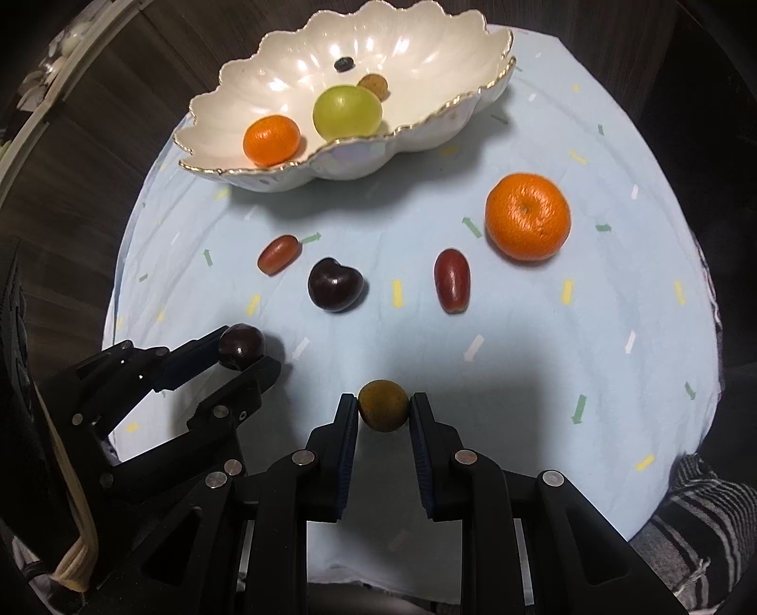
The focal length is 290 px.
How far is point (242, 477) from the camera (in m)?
0.069
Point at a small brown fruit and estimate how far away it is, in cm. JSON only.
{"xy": [374, 84], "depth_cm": 17.9}
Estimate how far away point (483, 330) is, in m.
0.146
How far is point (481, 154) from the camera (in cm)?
17.0
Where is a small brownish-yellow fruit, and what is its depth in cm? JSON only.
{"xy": [382, 405], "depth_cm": 11.3}
